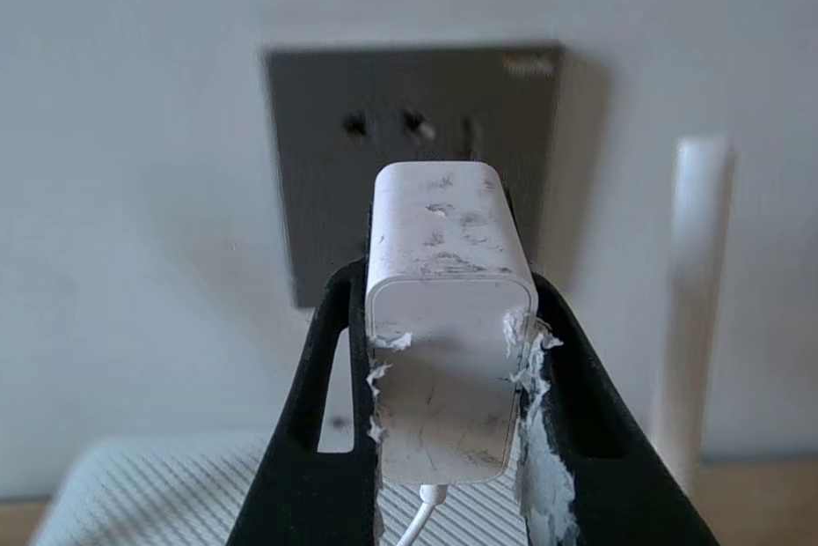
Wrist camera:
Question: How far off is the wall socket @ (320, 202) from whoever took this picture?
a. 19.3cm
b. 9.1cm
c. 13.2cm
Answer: a. 19.3cm

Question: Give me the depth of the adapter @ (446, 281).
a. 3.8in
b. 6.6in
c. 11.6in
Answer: a. 3.8in

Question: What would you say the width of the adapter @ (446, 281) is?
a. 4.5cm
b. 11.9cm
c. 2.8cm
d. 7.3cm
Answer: c. 2.8cm

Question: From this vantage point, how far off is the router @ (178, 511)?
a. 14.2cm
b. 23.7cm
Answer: b. 23.7cm

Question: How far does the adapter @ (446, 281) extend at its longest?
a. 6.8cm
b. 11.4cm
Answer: a. 6.8cm

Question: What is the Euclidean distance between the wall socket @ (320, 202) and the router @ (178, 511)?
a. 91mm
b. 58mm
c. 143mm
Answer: c. 143mm

